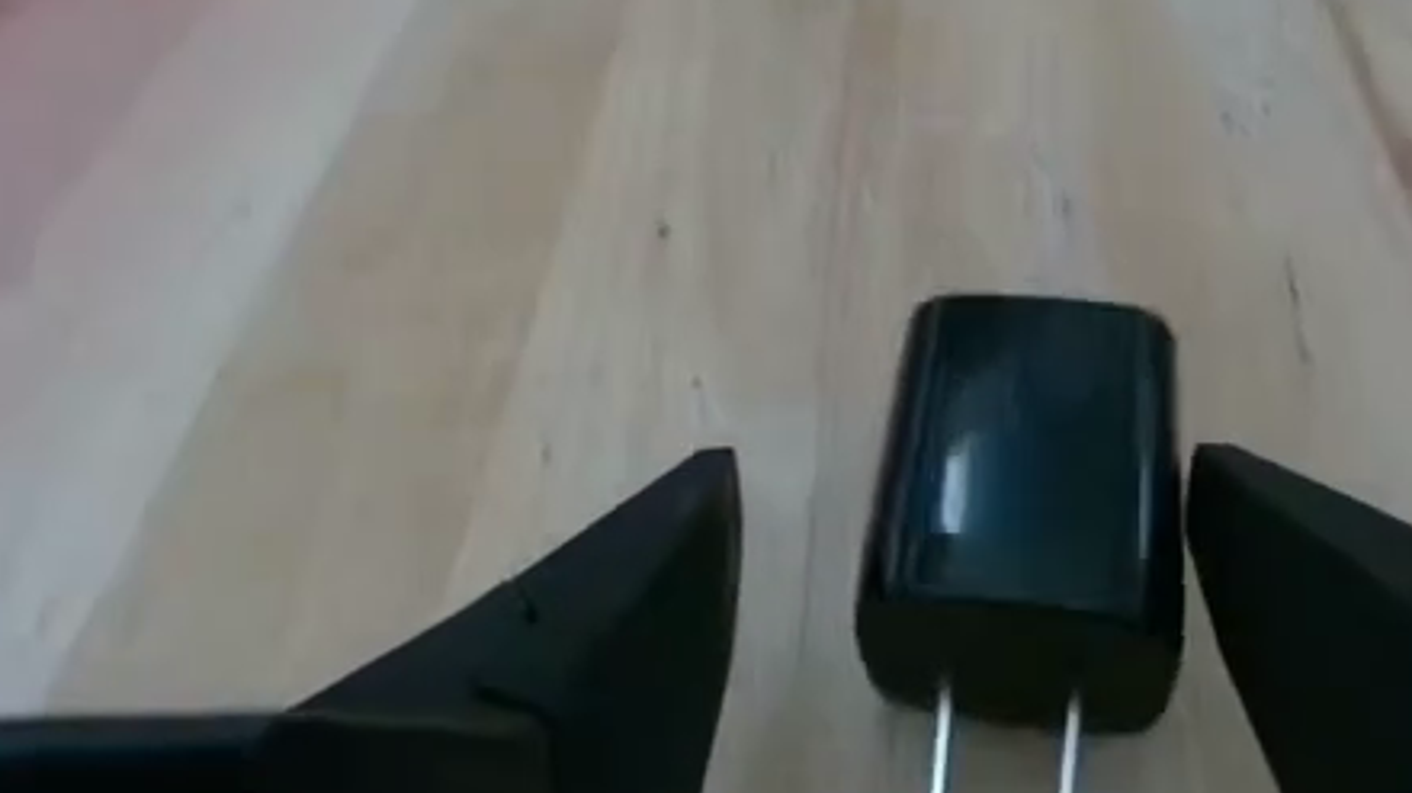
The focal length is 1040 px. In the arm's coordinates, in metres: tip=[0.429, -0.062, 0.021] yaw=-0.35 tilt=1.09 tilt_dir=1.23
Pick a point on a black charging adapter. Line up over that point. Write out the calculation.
Black charging adapter: at (1025, 499)
Spot straight below the gripper: (960, 483)
Offset right in the image ≈ 0.007 m
Offset up in the image ≈ -0.006 m
Image right, in the arm's axes = (cos(yaw), sin(yaw)) = (cos(-0.35), sin(-0.35)) = (0.939, -0.343)
Image up, in the arm's axes = (-sin(yaw), cos(yaw)) = (0.343, 0.939)
Move = offset right * image right + offset up * image up = 0.007 * (0.939, -0.343) + (-0.006) * (0.343, 0.939) = (0.005, -0.008) m
New position = tip + move = (0.429, -0.062) + (0.005, -0.008) = (0.434, -0.070) m
Length of the move = sqrt(0.005^2 + (-0.008)^2) = 0.009 m
Lined up already (within 0.02 m)? 0.009 < 0.02, so yes
